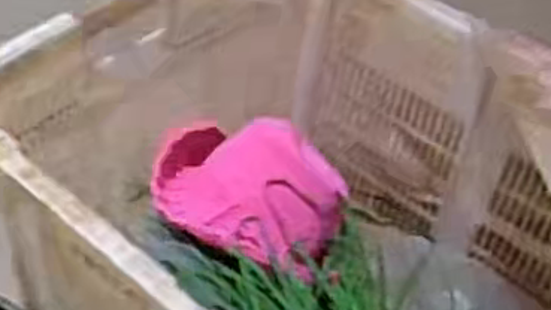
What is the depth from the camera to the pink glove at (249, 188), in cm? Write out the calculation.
Opposite edges: (157, 152), (344, 217)
True span parallel to the image plane: about 22.2 cm
Span in pixels = sqrt((344 - 157)^2 + (217 - 152)^2) = 198 px
Focal length: about 950 px
Distance = focal length * true span / span in pixels = 950 * 22.2 / 198 = 106.5 cm
